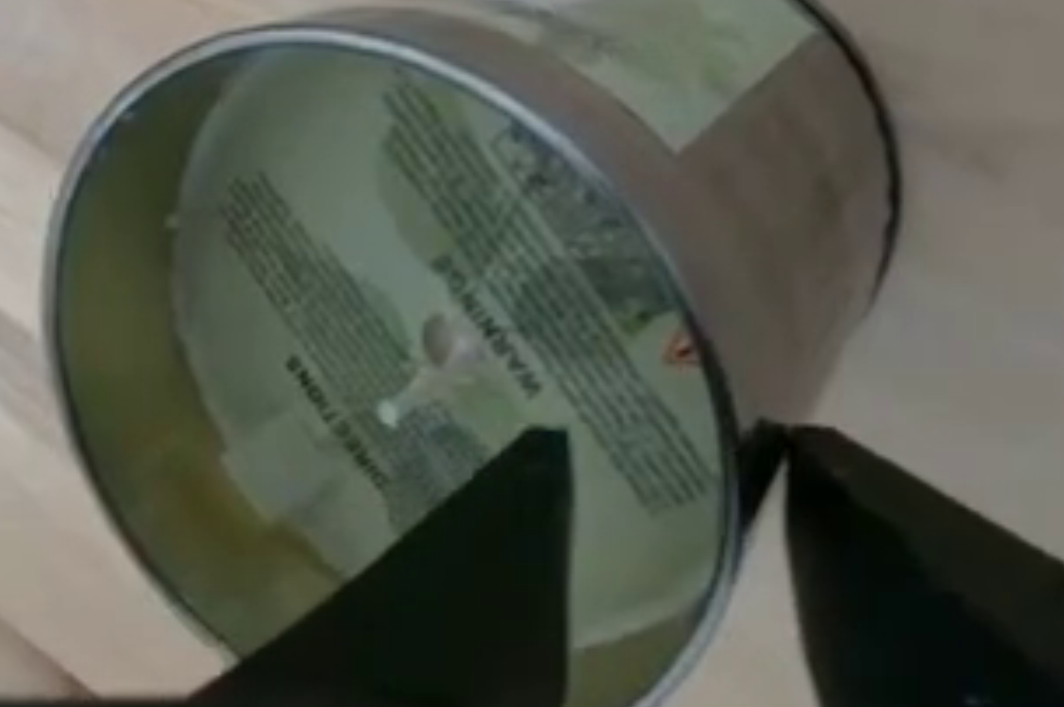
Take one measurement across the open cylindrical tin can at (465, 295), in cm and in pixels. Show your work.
Real size ≈ 7.0 cm
Edge pixels: (100, 119), (778, 446)
Size in the image = √((778 - 100)² + (446 - 119)²) = 753 px
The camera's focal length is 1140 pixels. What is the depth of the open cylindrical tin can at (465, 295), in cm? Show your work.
Depth = focal length · real size / size in the image = 1140 · 7.0 / 753 = 10.6 cm
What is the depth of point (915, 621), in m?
0.075
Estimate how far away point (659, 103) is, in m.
0.106
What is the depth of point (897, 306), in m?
0.174
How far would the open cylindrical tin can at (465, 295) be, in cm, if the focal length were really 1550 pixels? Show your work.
Depth = focal length · real size / size in the image = 1550 · 7.0 / 753 = 14.4 cm
